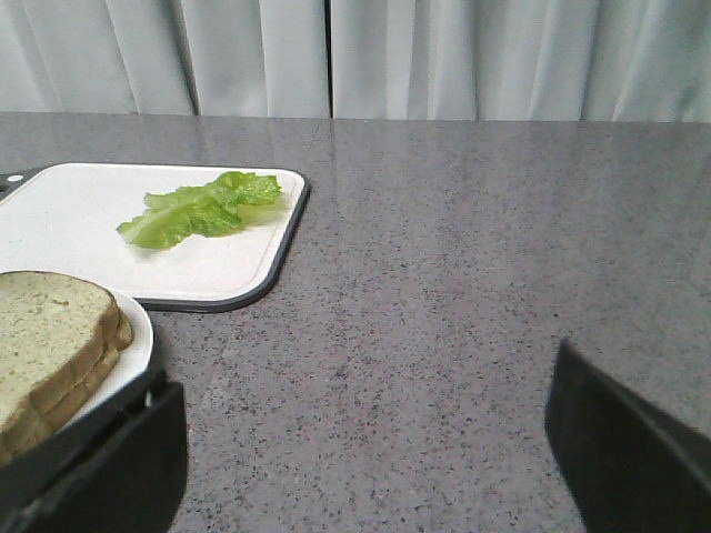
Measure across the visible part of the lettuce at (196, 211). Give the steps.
Actual span ≈ 15.0 cm
Edge pixels: (120, 233), (280, 188)
Apparent span = √((280 - 120)² + (233 - 188)²) = 166 px
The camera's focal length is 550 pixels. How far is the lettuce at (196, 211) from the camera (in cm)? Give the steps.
Depth = focal length · actual span / apparent span = 550 · 15.0 / 166 = 49.7 cm
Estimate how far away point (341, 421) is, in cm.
33.0
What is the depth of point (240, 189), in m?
0.531
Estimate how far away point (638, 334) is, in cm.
38.8
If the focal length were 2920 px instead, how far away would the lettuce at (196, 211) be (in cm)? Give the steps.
Depth = focal length · actual span / apparent span = 2920 · 15.0 / 166 = 263.9 cm
